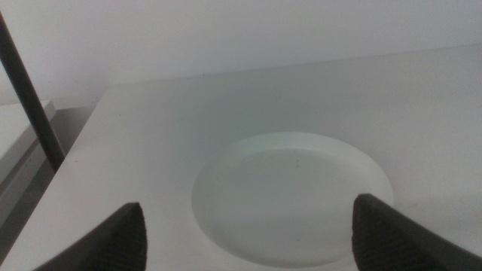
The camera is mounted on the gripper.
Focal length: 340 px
How far is the dark rod from me, looking through this camera? Use cm.
36.5
To point directly at the dark rod, which way does the arm need to shift in the wrist camera view, upward or downward?
up
Right or left: which way to slide the gripper toward the dark rod?
left
